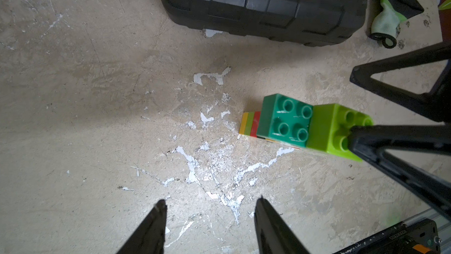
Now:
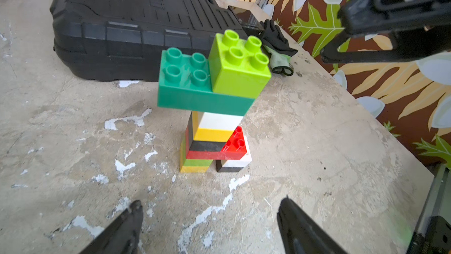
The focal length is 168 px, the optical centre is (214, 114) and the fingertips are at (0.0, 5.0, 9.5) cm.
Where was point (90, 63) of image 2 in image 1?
[190, 18]
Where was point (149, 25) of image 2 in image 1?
out of view
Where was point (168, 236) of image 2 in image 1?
[229, 173]
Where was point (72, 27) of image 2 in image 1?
out of view
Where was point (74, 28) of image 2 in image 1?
out of view
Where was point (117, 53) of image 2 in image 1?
[217, 13]
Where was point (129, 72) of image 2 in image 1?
[219, 27]
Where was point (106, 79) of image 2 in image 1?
[195, 27]
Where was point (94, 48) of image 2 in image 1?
[197, 7]
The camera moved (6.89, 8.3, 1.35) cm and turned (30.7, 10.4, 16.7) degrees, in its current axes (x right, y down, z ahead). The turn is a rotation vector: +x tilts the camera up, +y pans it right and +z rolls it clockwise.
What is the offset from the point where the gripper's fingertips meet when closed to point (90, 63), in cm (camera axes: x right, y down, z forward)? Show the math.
Same point in image 1: (190, 18)
Lens distortion: small
Without the rotation = (190, 18) rotated by (-30.7, -10.4, -16.7) degrees = (150, 128)
Parallax in y = 128 − 63 = 65 px
Pixels from centre = 128 − 114 = 14 px
Depth = (focal length × move down − pixels from centre × move ahead) / parallax = (168 × 8.3 − 14 × 1.35) / 65 = (1394.4 − 18.9) / 65 = 1375.5 / 65 = 21.2 cm
Right of the camera ≈ -15.7 cm
Down from the camera ≈ -6.0 cm
From the fingertips = (right, down, depth) − fingertips = (-15.7, -6.0, 21.2) − (0.0, 5.0, 9.5) = (-15.7, -11.0, 11.7) cm
If I closed now, would that point be between the fingertips? no
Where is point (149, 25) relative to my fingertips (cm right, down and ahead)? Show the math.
Same point in image 1: out of view, so can't triangulate
Depth by eye ≈ 22.1 cm
Right of the camera ≈ -8.6 cm
Down from the camera ≈ -10.9 cm
From the fingertips = (right, down, depth) − fingertips = (-8.6, -10.9, 22.1) − (0.0, 5.0, 9.5) = (-8.6, -15.9, 12.6) cm
If I closed now, would that point be between the fingertips? no
